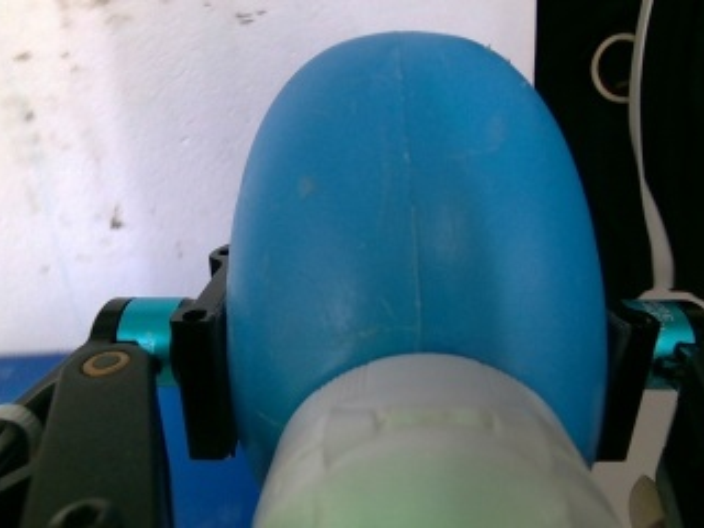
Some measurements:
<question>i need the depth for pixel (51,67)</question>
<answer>About 27.2 cm from the camera.</answer>
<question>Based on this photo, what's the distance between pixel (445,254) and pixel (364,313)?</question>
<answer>My estimate is 1.5 cm.</answer>
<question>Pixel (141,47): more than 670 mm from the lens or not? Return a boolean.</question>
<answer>false</answer>
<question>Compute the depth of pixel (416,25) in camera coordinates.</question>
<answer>27.2 cm.</answer>
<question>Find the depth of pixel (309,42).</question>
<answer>27.3 cm.</answer>
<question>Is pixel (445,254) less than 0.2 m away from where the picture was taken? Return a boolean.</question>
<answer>true</answer>
